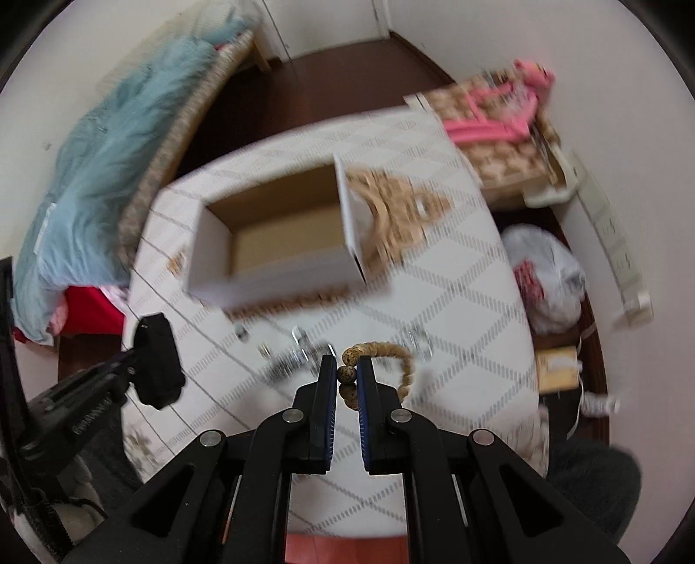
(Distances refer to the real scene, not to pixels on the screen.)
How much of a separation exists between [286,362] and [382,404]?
0.200 m

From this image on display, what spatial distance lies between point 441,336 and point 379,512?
18.8cm

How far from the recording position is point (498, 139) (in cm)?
56.5

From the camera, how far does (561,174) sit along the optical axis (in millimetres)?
475

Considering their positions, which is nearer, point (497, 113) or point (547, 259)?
point (547, 259)

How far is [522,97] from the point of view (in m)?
0.442

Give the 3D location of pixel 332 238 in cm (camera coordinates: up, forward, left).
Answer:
(6.4, 30.1, 1.4)

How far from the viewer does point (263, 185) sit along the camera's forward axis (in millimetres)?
280

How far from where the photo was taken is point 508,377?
8.39 inches

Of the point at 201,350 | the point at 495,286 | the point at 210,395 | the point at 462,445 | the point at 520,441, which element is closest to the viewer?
the point at 462,445

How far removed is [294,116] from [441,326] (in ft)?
4.582

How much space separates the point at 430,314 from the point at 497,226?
59.6 centimetres

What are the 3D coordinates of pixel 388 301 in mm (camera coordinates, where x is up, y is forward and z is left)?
(-6, 267, -43)

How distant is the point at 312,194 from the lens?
1.001 feet

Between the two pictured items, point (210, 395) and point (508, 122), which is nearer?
point (210, 395)

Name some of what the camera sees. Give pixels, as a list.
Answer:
- wooden bead bracelet (387, 360)

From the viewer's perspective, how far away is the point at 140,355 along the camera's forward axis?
145 mm

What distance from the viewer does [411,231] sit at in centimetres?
28.7
